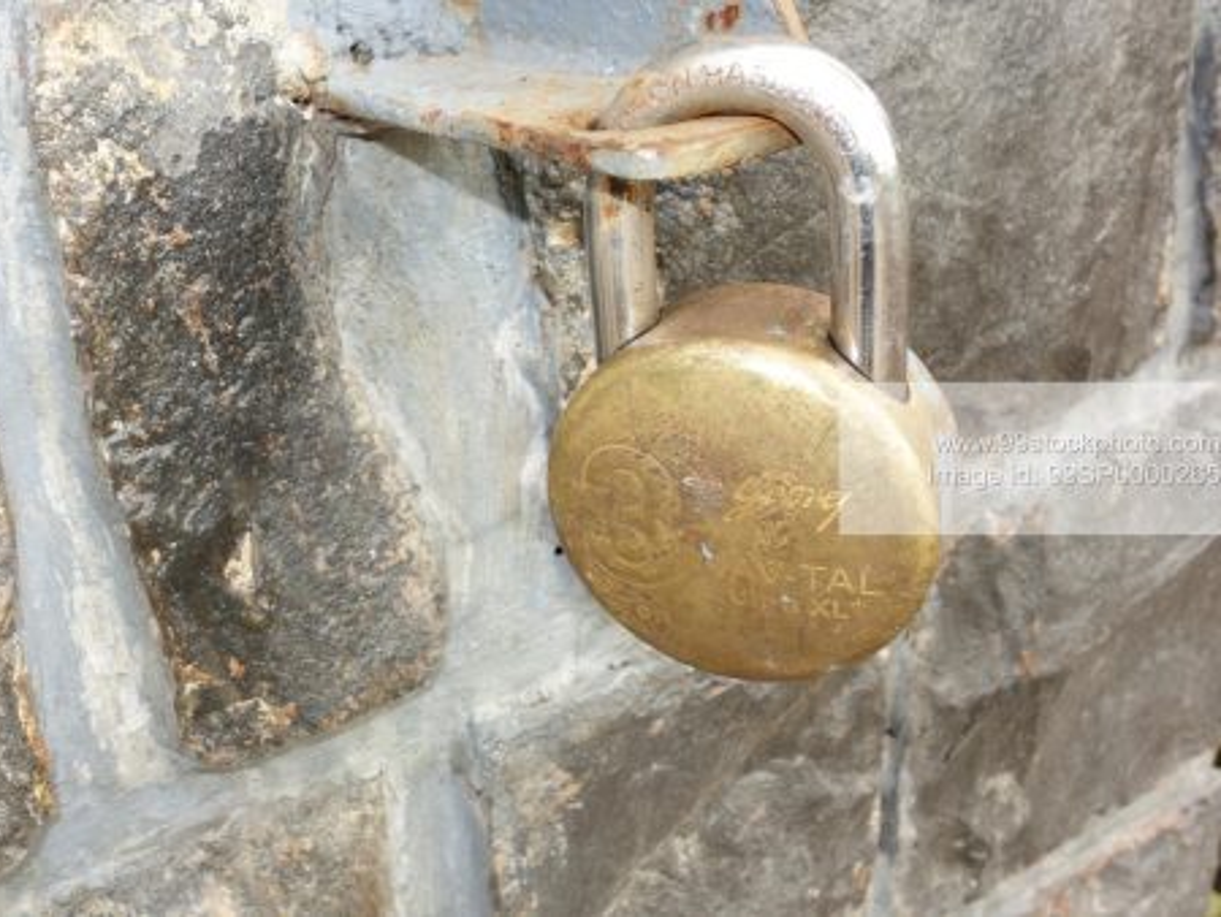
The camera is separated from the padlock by 449 millimeters.
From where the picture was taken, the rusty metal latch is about 438 millimeters away.
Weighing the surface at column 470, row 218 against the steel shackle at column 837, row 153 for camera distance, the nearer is the steel shackle at column 837, row 153.
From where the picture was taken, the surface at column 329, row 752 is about 523 millimeters away.
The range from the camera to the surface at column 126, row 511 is 469 millimeters.
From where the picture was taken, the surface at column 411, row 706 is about 532 millimeters away.
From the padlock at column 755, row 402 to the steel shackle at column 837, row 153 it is 50 millimeters.
